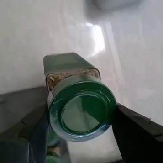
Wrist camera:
- what in-plane offset gets the end effector aligned with the green round-capped spice jar at (74, 86) in the wrist cam view
A: left 0.2 in; up 0.9 in
B: left 0.2 in; down 0.9 in
- A
